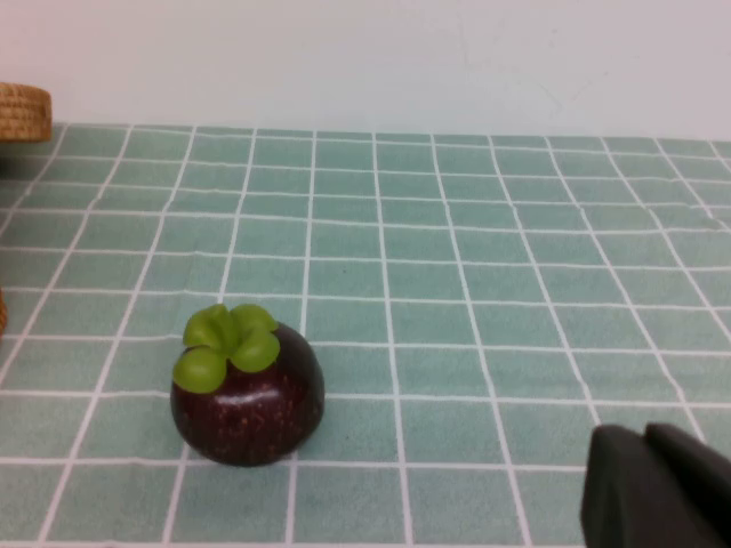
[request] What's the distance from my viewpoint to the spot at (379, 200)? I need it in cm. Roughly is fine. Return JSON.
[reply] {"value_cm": 52}
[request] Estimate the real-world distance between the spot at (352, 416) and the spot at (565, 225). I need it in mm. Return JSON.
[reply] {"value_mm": 251}
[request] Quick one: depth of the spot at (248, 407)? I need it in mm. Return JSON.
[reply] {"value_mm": 306}
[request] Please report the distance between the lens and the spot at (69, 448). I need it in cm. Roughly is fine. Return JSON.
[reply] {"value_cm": 33}
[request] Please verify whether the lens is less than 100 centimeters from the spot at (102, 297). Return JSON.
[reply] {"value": true}
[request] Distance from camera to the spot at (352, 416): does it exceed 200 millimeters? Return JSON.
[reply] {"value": true}
